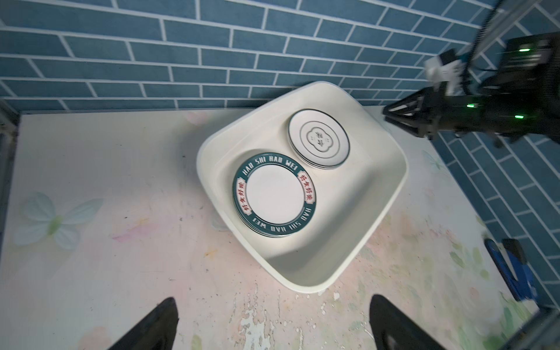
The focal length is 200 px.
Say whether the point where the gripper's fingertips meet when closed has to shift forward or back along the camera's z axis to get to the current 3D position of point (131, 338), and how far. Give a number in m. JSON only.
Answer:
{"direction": "back", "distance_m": 0.025}

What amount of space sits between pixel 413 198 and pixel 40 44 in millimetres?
865

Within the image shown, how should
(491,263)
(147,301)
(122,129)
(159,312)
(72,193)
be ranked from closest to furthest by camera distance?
1. (159,312)
2. (147,301)
3. (72,193)
4. (122,129)
5. (491,263)

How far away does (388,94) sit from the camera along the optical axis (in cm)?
72.0

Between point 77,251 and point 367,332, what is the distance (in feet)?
1.778

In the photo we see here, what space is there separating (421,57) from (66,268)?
976mm

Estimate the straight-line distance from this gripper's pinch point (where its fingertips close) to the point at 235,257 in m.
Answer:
0.299

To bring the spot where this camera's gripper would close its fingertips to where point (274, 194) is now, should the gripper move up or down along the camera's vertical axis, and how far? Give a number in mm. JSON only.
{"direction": "up", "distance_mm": 44}

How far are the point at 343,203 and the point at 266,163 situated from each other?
0.717ft

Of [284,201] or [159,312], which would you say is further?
[284,201]

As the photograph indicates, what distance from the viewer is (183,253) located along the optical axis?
357 mm

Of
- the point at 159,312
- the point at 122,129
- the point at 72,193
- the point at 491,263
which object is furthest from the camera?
the point at 491,263

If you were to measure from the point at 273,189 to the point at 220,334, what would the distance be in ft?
0.856

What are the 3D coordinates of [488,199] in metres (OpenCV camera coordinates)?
(0.724, 0.022, 0.658)

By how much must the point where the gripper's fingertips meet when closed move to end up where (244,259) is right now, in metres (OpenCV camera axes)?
(-0.054, 0.073, 0.286)

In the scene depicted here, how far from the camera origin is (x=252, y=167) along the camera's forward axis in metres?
0.428

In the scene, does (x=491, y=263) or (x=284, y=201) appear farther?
(x=491, y=263)

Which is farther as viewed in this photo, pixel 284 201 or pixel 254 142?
pixel 254 142

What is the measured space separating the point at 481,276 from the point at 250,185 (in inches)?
26.22

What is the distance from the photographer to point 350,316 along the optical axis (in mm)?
393

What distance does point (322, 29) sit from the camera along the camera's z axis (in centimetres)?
43.8

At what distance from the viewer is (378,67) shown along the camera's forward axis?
589 millimetres

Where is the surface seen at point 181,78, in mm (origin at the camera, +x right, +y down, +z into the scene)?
(-205, -237, 439)

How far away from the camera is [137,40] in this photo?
352 mm

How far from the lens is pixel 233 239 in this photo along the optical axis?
1.278ft

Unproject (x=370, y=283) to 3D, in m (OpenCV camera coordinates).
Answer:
(0.217, 0.190, 0.434)

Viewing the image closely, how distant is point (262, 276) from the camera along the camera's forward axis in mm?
377
